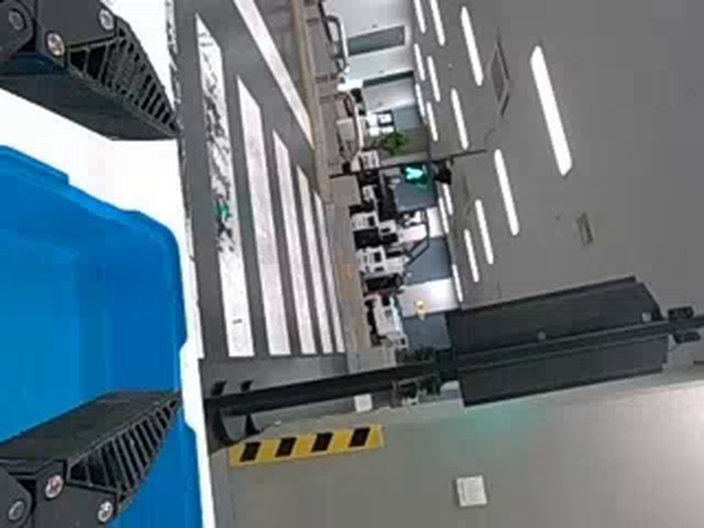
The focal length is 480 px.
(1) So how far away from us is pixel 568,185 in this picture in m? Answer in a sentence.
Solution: The depth of pixel 568,185 is 4.5 m.
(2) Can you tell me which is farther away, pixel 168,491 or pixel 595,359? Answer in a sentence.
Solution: Out of pixel 168,491 and pixel 595,359, the one further from the camera is pixel 595,359.
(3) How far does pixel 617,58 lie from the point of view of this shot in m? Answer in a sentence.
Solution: In camera coordinates, pixel 617,58 has a depth of 3.2 m.
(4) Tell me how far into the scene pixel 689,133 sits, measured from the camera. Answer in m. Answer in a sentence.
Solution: Pixel 689,133 is at a depth of 2.6 m.
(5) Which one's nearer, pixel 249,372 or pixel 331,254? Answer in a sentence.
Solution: For pixel 249,372 versus pixel 331,254, closer to the camera is pixel 249,372.
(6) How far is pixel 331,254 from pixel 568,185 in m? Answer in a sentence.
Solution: Measured point to point, pixel 331,254 and pixel 568,185 are 3.5 m apart.
